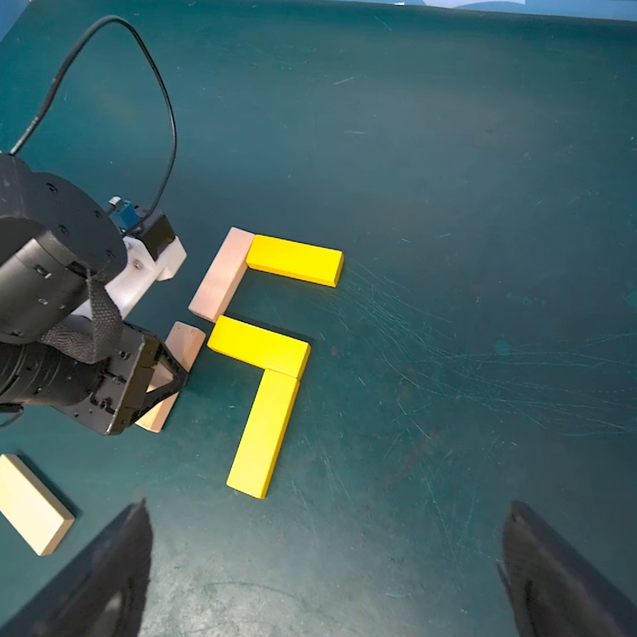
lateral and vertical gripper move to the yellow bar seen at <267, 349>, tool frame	left: 4.7 cm, then down: 10.9 cm
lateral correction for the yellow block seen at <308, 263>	left
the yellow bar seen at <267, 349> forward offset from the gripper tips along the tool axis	25.2 cm
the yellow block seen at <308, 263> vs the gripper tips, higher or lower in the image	higher
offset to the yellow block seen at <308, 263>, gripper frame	left: 1.1 cm, then down: 5.3 cm, then forward: 30.8 cm
